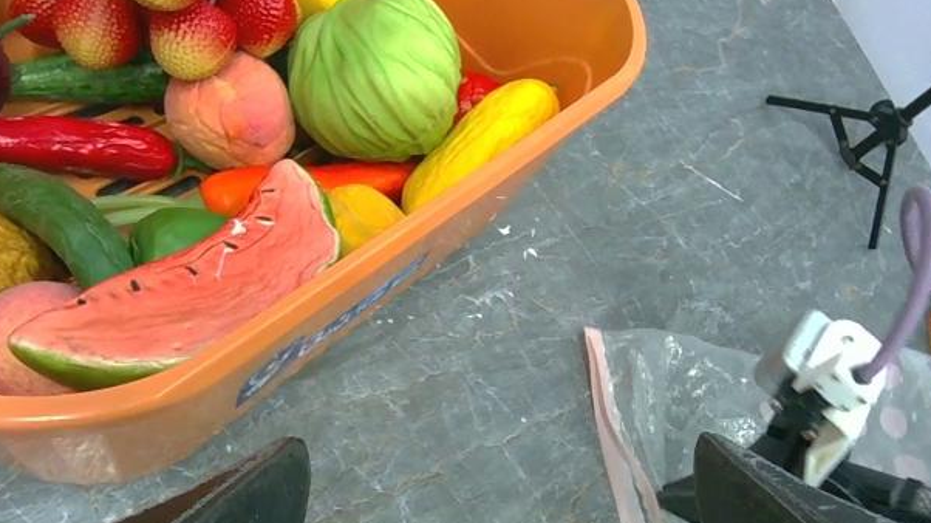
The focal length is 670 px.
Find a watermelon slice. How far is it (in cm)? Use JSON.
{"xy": [147, 317], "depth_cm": 24.5}
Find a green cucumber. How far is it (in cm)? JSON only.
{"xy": [30, 197], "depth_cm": 28.3}
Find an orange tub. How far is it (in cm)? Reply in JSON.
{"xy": [88, 430], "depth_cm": 18.2}
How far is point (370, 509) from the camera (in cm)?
36.5
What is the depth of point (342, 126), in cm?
34.8
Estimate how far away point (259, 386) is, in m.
0.294
